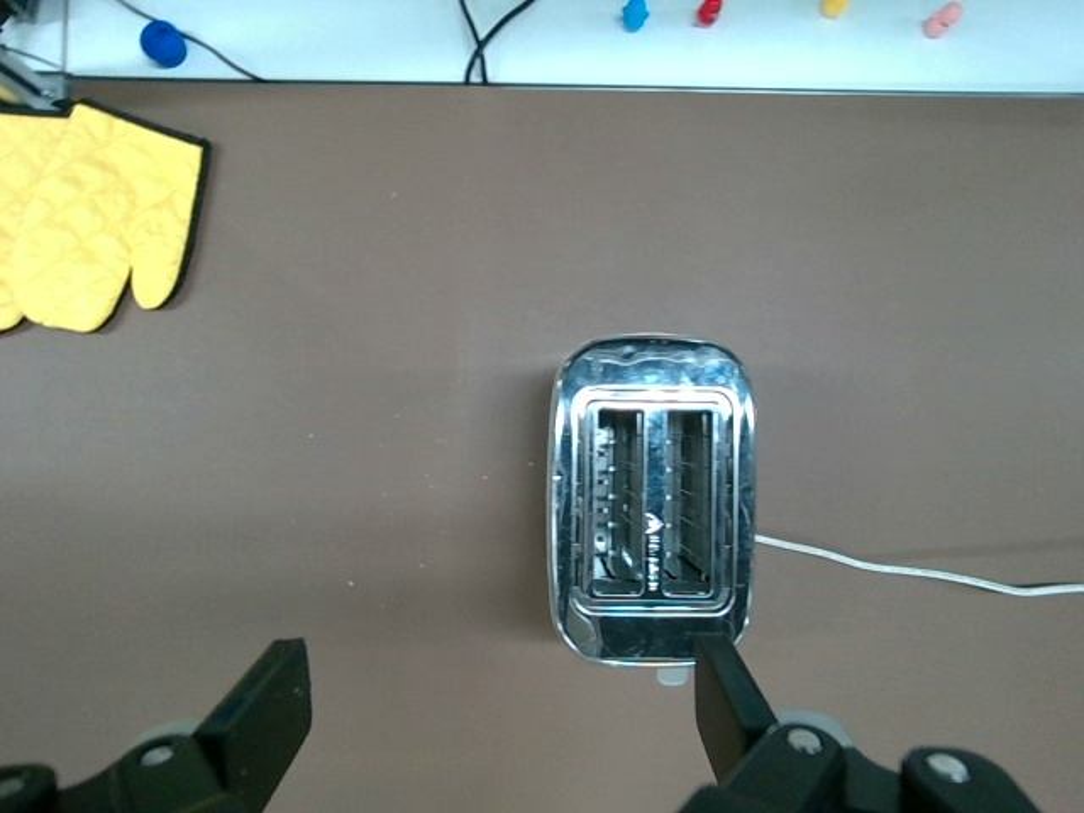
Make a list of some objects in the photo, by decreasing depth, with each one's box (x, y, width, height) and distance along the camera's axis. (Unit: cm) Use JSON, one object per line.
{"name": "blue push pin", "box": [141, 20, 45, 48], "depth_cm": 67.1}
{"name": "yellow oven mitt", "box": [0, 102, 210, 230], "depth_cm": 65.2}
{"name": "silver metal toaster", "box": [547, 335, 208, 331], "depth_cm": 48.8}

